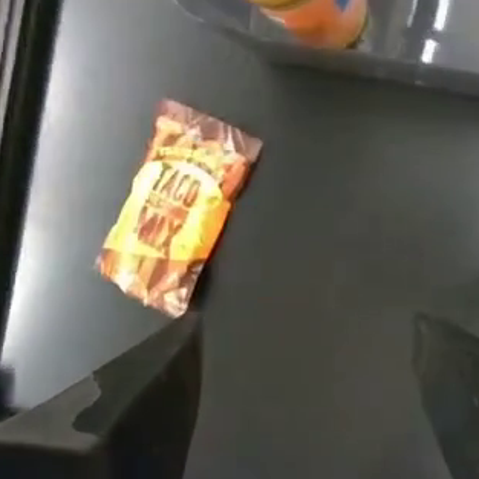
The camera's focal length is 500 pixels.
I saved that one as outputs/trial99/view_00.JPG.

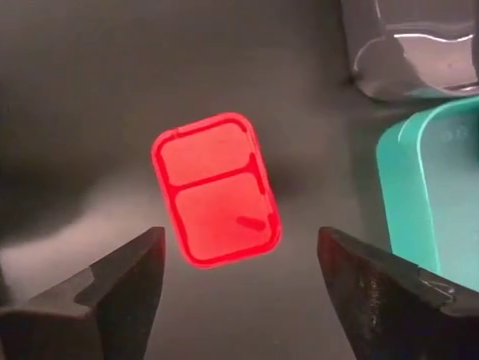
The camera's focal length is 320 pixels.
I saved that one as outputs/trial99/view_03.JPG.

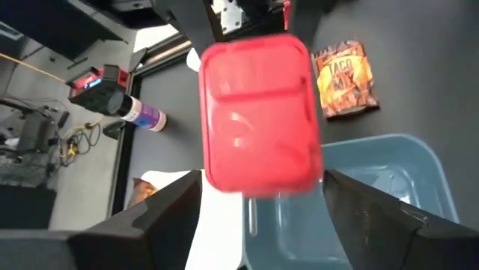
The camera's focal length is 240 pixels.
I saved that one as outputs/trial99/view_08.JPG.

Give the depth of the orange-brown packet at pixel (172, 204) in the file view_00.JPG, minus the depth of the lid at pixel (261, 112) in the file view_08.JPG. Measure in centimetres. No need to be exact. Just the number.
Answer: 21
